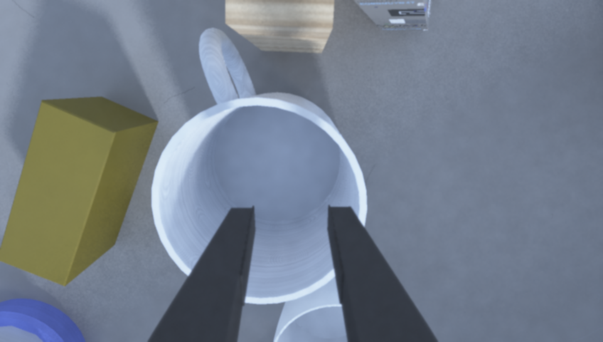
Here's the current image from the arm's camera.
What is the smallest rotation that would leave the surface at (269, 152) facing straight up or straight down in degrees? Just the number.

0

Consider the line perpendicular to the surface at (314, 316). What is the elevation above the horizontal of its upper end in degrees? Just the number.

90

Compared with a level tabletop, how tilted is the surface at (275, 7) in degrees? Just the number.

0

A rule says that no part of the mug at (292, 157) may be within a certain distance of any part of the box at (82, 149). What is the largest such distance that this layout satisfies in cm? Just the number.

3.9

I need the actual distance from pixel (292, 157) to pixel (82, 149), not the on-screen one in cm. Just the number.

12.4

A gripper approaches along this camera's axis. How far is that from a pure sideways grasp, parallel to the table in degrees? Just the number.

77

